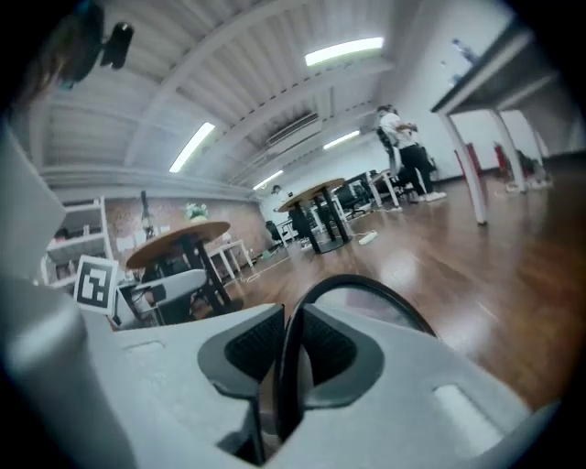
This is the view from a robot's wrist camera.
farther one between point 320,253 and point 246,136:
Point 246,136.
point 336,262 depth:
1.20 m.
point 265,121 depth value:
2.30 m.
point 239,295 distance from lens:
1.45 m.
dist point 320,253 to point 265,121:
2.77 m.
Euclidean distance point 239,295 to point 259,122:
3.08 m.
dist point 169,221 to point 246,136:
2.65 m.
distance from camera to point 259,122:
2.27 m.
